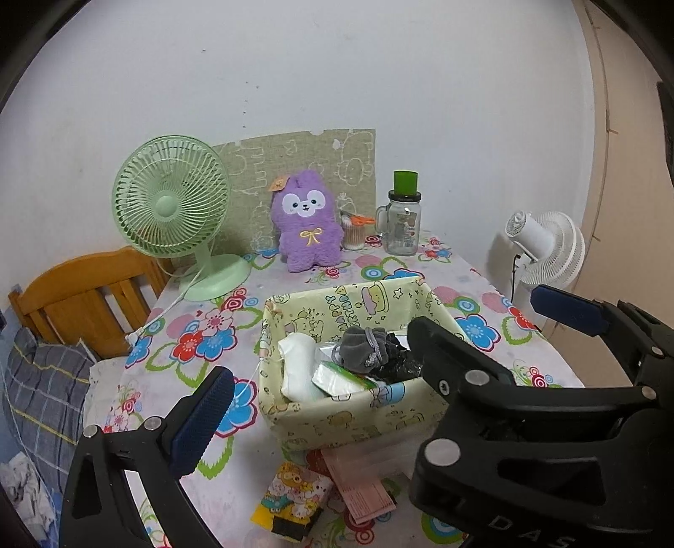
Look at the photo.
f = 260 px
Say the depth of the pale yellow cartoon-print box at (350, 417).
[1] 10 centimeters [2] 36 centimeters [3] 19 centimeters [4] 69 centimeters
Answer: 3
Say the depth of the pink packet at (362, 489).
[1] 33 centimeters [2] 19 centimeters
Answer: 2
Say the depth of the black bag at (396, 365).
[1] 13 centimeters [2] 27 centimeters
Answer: 2
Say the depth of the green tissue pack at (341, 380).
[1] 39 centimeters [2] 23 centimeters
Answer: 2
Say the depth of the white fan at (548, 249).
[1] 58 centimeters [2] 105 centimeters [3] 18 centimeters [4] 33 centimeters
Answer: 1
